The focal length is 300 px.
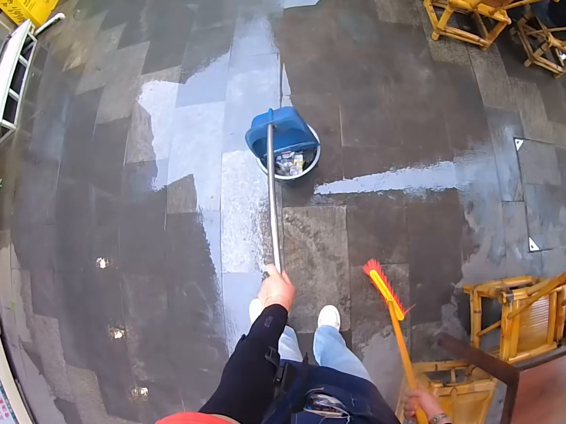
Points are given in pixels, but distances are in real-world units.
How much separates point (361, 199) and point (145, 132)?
4.037 feet

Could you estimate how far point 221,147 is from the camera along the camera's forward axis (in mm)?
1472

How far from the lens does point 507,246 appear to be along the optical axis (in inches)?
51.78

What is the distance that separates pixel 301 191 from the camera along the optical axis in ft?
4.786

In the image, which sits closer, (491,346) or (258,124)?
(258,124)

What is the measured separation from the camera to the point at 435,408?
45.8cm

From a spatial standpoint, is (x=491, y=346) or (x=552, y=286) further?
(x=491, y=346)

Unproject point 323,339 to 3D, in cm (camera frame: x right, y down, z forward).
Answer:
(15.3, 51.2, 112.4)

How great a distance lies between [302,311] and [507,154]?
1.482m

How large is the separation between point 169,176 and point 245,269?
2.020ft

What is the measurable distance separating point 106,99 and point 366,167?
1.633 m

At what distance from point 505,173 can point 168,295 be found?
1.958 m

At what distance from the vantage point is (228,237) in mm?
1413

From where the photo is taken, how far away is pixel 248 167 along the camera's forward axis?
1.455 metres

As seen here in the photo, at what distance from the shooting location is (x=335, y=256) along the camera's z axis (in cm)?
135.8

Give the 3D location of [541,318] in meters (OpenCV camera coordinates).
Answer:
(1.189, 0.487, 0.938)

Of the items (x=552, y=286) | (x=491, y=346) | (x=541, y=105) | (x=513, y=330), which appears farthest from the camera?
(x=541, y=105)

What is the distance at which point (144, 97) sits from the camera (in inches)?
61.79

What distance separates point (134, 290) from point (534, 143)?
252.0 centimetres

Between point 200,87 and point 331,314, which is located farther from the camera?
point 200,87

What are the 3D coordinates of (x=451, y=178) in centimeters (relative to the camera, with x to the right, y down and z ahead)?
(87.0, -18.9, 138.5)

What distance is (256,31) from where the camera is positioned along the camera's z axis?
1599 mm

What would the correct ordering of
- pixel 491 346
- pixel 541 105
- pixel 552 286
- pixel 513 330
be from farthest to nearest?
pixel 541 105 → pixel 491 346 → pixel 513 330 → pixel 552 286
